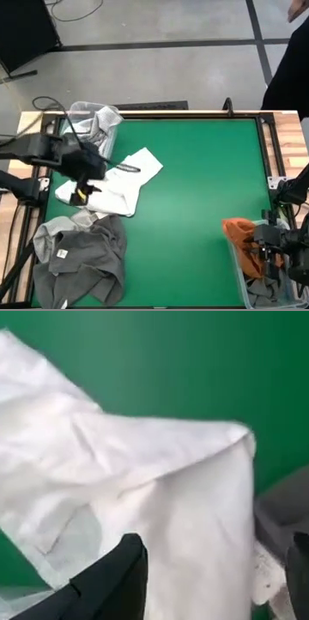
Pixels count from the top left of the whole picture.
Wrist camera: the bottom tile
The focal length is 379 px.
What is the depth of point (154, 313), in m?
0.337
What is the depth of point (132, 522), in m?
0.298
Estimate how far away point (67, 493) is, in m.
0.314
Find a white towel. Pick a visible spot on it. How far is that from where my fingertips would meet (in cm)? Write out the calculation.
Where the fingertips would meet: pixel (215, 554), depth ≈ 11.0 cm
White towel: pixel (119, 496), depth ≈ 31.0 cm
Ahead = object depth − fingertip depth = 31.0 − 11.0 = 20.0 cm
Right of the fingertips ≈ -6.0 cm
Down from the fingertips ≈ -1.2 cm
Distance = √(ahead² + right² + down²) = √(20.0² + (-6.0)² + (-1.2)²) = 20.9 cm
